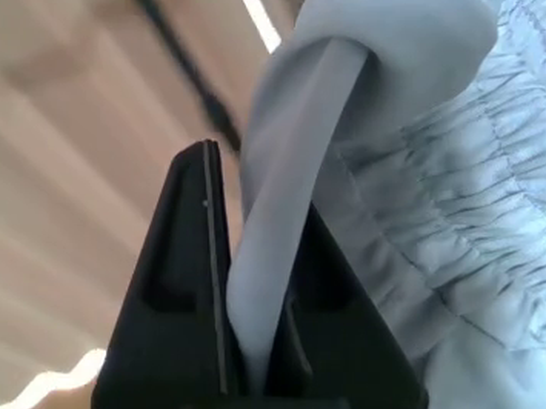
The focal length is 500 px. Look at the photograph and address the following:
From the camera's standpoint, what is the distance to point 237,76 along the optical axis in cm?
90.5

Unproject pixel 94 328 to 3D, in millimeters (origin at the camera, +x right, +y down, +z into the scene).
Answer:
(-498, 346, 1350)

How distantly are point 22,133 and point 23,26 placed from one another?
0.663ft

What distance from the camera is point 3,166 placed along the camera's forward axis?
0.851 metres

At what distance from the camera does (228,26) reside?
81.6 centimetres

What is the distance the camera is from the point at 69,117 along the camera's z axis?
2.703 ft

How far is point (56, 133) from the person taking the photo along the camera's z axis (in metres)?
0.829

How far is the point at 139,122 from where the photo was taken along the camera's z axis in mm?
898

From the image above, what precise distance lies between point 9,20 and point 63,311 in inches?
31.98

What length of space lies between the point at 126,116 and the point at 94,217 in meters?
0.279

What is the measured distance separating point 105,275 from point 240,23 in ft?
2.321

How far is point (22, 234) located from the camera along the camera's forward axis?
977 mm

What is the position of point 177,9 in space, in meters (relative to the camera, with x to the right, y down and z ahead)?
(-0.152, -0.310, 0.769)

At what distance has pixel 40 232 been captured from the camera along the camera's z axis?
1000 millimetres

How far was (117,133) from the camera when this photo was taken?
894mm

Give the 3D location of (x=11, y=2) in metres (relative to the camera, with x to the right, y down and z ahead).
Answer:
(-0.370, -0.288, 0.648)
